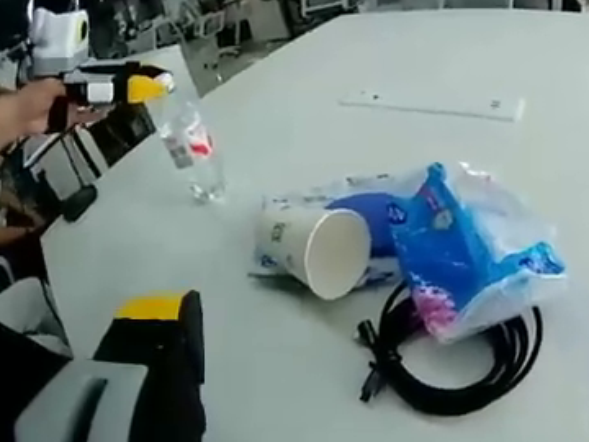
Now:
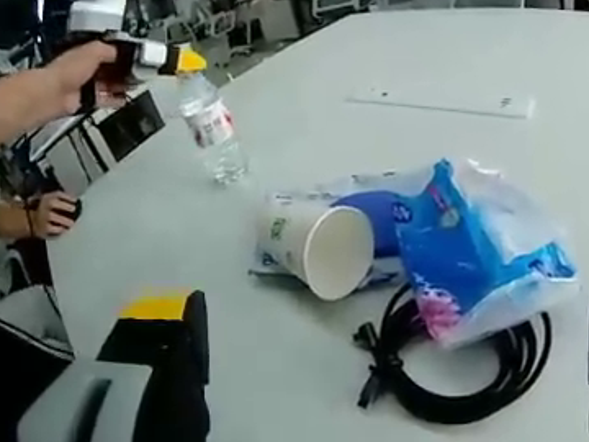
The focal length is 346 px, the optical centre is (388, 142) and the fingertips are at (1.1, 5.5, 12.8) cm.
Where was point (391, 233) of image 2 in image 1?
[387, 234]
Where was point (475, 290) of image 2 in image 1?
[468, 287]
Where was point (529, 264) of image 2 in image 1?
[519, 262]
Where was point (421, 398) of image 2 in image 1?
[419, 391]
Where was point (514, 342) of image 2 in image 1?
[507, 336]
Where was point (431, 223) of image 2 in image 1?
[425, 224]
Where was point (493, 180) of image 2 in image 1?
[485, 184]
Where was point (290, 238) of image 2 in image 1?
[290, 241]
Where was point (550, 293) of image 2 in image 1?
[540, 289]
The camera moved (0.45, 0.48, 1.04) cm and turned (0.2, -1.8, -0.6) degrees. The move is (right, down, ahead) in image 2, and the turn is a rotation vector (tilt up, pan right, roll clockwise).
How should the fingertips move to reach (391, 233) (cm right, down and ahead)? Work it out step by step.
In image 1: (387, 234)
Lens distortion: small
Corrected for the turn = (387, 234) rotated by (-0.2, 1.8, 0.6) degrees = (397, 235)
Shift in x = 397 - 391 = 6 px, too small to triangulate
Depth ~ 28.5 cm
Right of the camera = (x - centre x) * depth / focal length = (391 - 388) * 28.5 / 346 = 0.2 cm
Down from the camera = (y - centre y) * depth / focal length = (233 - 142) * 28.5 / 346 = 7.5 cm
From the fingertips = (right, down, depth) - fingertips = (0.2, 7.5, 28.5) - (1.1, 5.5, 12.8) = (-0.9, 2.0, 15.7) cm
Is that point where the fingertips would close? no
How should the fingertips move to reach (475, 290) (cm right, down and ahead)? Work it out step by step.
In image 1: (468, 287)
Lens distortion: too large to triangulate
Depth ~ 18.1 cm
Right of the camera ~ 5.0 cm
Down from the camera ~ 8.5 cm
From the fingertips = (right, down, depth) - fingertips = (5.0, 8.5, 18.1) - (1.1, 5.5, 12.8) = (3.9, 3.0, 5.3) cm
Is that point where the fingertips would close? no
